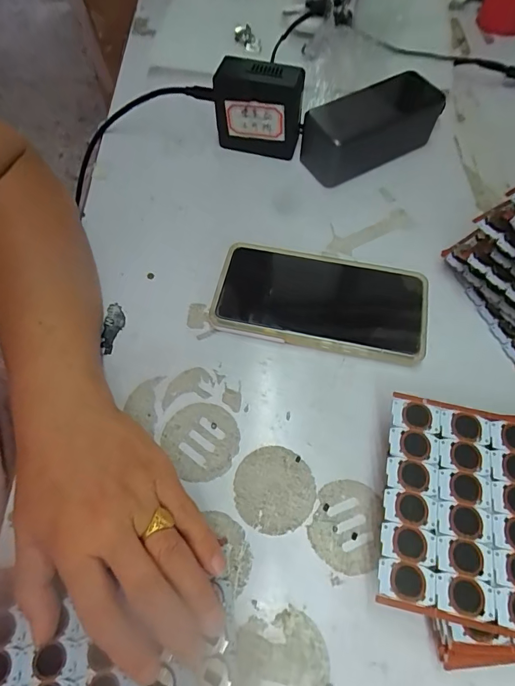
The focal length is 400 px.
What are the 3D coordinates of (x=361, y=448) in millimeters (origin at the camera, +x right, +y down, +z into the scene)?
(72, 73, 280)

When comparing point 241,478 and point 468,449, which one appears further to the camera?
point 241,478

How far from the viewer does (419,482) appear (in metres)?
0.235

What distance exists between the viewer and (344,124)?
0.361 m

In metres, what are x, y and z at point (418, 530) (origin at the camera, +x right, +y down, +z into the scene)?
(0.089, 0.104, 0.223)

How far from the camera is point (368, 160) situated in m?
0.392

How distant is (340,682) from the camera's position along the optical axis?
0.734 ft

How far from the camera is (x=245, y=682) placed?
0.223m

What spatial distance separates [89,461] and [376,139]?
36.2 centimetres

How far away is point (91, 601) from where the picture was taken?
0.211m

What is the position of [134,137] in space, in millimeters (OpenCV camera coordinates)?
(-129, -215, 422)

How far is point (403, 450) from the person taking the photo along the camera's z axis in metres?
0.243

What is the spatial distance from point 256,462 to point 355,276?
0.172m

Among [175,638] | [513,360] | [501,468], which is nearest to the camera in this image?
[175,638]

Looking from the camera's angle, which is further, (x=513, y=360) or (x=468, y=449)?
(x=513, y=360)

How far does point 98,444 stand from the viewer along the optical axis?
0.240 metres

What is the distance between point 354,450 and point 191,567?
12.8cm

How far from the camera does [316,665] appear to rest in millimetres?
227

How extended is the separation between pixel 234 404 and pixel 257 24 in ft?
1.546

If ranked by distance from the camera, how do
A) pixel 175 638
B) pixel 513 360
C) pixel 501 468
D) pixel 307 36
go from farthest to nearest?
1. pixel 307 36
2. pixel 513 360
3. pixel 501 468
4. pixel 175 638

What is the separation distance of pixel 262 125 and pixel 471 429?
12.61 inches

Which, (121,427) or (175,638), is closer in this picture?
(175,638)

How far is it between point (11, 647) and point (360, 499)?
0.728 ft
